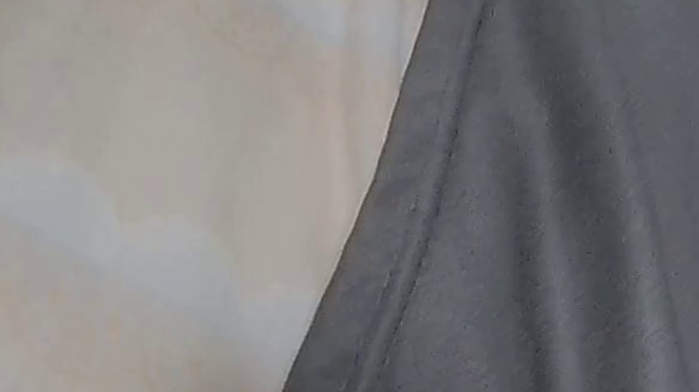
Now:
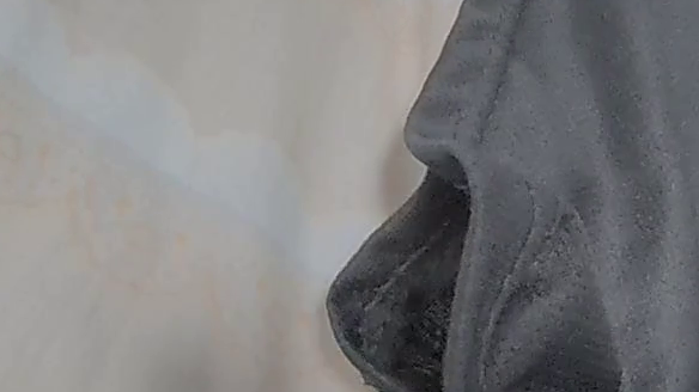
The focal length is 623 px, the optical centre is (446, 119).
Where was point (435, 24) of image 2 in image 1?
[360, 81]
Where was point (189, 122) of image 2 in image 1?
[116, 210]
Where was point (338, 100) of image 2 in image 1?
[262, 172]
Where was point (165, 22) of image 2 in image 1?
[87, 110]
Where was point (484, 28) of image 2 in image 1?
[410, 80]
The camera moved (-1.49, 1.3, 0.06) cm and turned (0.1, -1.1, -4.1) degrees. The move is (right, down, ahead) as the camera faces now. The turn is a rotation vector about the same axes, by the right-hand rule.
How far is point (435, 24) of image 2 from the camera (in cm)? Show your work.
Match in image 1: (360, 81)
Lens distortion: small
With the camera's turn undone = (360, 81) rotated by (-0.1, 1.1, 4.1) degrees = (375, 77)
Shift in x = 375 − 435 = -60 px
Pixels from centre = 375 − 446 = -71 px
Depth = (focal length × move right − pixels from centre × move ahead) / shift = (623 × (-1.49) − (-71) × 0.06) / (-60) = (-928.27 − (-4.26)) / (-60) = -924.01 / (-60) = 15.4 cm
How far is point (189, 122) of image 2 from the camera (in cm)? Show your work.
Match in image 1: (116, 210)
Lens distortion: too large to triangulate
Depth ≈ 11.4 cm
